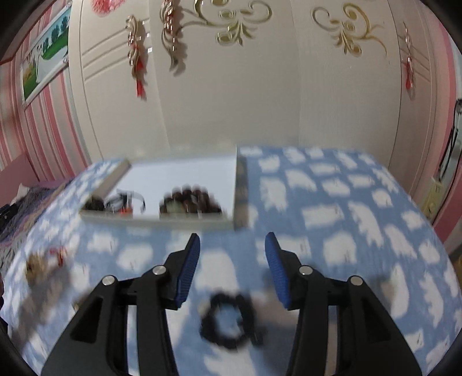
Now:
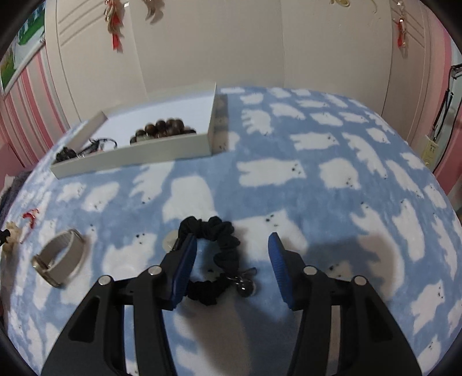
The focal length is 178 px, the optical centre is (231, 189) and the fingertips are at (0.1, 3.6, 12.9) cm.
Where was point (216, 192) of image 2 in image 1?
[239, 268]
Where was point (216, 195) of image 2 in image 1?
[239, 271]
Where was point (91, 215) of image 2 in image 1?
[127, 273]
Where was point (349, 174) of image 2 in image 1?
[348, 248]
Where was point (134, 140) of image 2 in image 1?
[164, 210]
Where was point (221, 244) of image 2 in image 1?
[242, 313]
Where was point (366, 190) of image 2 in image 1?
[361, 263]
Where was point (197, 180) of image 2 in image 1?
[222, 256]
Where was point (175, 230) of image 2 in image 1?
[206, 298]
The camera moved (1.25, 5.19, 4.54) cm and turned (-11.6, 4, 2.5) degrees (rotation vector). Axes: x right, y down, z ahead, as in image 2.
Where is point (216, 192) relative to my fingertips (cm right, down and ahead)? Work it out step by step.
Same point in image 1: (239, 268)
Lens distortion: too large to triangulate
Depth ≈ 17.7 cm
Right of the camera = (x - centre x) · depth / focal length = (216 - 231) · 17.7 / 178 = -1.5 cm
Down from the camera = (y - centre y) · depth / focal length = (192 - 189) · 17.7 / 178 = 0.3 cm
From the fingertips = (right, down, depth) - fingertips = (-1.5, 0.3, 17.7) - (0.1, 3.6, 12.9) = (-1.6, -3.3, 4.8) cm
Would the fingertips close on that exact spot? no
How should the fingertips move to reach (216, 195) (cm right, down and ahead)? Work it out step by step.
Same point in image 1: (239, 271)
Lens distortion: too large to triangulate
Depth ≈ 17.3 cm
Right of the camera = (x - centre x) · depth / focal length = (216 - 231) · 17.3 / 178 = -1.5 cm
Down from the camera = (y - centre y) · depth / focal length = (195 - 189) · 17.3 / 178 = 0.6 cm
From the fingertips = (right, down, depth) - fingertips = (-1.5, 0.6, 17.3) - (0.1, 3.6, 12.9) = (-1.6, -3.0, 4.4) cm
Would the fingertips close on that exact spot? no
